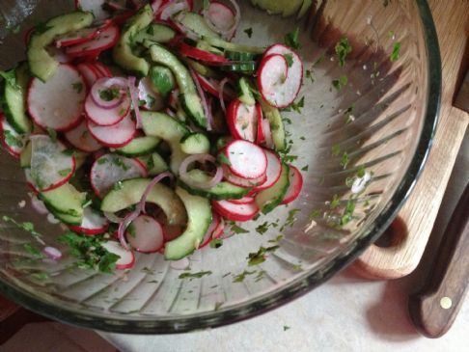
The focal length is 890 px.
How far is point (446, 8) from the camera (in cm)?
59.6
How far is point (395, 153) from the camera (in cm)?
50.7
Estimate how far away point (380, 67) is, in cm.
53.2
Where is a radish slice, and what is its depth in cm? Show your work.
Location: (58, 99)
Opposite edges: (42, 126), (74, 68)
Size in the image = √((74 − 42)² + (126 − 68)²) = 66 px
Physical size ≈ 3.7 cm
Distance = focal length × physical size ÷ size in the image = 890 × 3.7 ÷ 66 = 49.9 cm
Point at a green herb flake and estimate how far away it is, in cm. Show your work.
Location: (195, 275)
Opposite edges: (179, 277), (210, 273)
Size in the image = √((210 − 179)² + (277 − 273)²) = 31 px
Physical size ≈ 1.8 cm
Distance = focal length × physical size ÷ size in the image = 890 × 1.8 ÷ 31 = 51.7 cm
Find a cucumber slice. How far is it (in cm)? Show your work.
Location: (153, 197)
Opposite edges: (108, 193), (183, 205)
Size in the image = √((183 − 108)² + (205 − 193)²) = 76 px
Physical size ≈ 4.2 cm
Distance = focal length × physical size ÷ size in the image = 890 × 4.2 ÷ 76 = 49.2 cm
